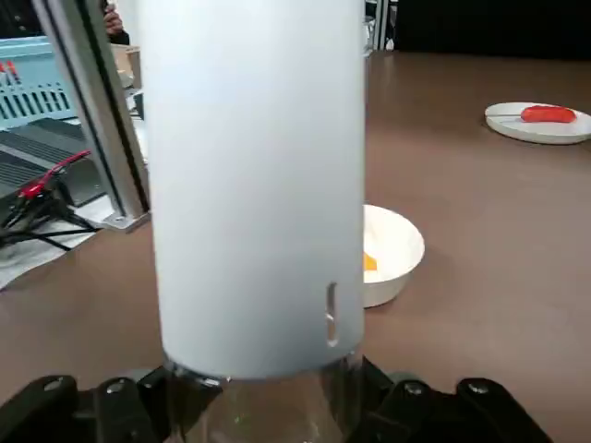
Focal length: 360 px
Comparing how far the spot at pixel (x=544, y=83) and the spot at pixel (x=409, y=52) are from the camera, the nearer is the spot at pixel (x=544, y=83).
Between the spot at pixel (x=230, y=400) and the spot at pixel (x=442, y=391), the one that lies farther from the camera is the spot at pixel (x=442, y=391).
The camera sees the spot at pixel (x=548, y=170) at a depth of 532 mm.
Given the spot at pixel (x=174, y=30) and the spot at pixel (x=461, y=317), the farther one from the lens is the spot at pixel (x=461, y=317).
The distance of the spot at pixel (x=442, y=391) from the spot at pixel (x=230, y=400) is about 221 mm.
The estimated distance from the spot at pixel (x=174, y=30) to the spot at pixel (x=548, y=170) is 611 mm.
The spot at pixel (x=544, y=83) and the spot at pixel (x=409, y=52) are 533 mm apart.
